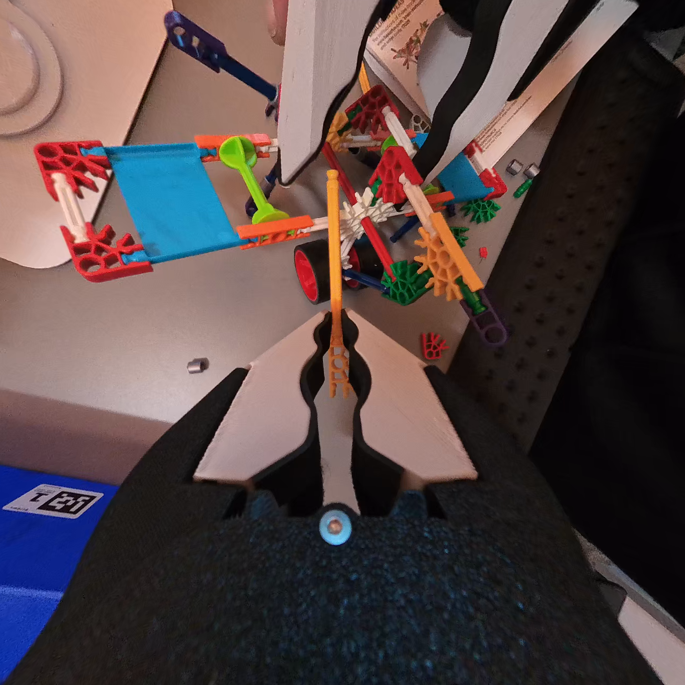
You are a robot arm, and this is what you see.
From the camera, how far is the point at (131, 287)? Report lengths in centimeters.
21.7 centimeters

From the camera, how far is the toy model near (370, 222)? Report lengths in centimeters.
15.7 centimeters

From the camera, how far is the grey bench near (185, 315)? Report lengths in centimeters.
22.5 centimeters

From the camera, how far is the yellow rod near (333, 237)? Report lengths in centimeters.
14.6 centimeters

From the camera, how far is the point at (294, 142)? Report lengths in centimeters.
11.6 centimeters

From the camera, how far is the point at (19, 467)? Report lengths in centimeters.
21.3 centimeters

